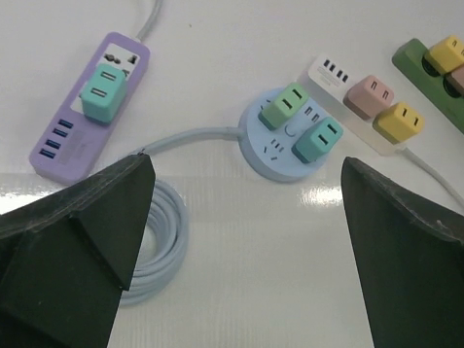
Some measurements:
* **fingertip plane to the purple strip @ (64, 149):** 0.111 meters
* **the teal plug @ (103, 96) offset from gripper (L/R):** left by 0.129 meters
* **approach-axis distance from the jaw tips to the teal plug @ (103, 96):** 0.135 meters
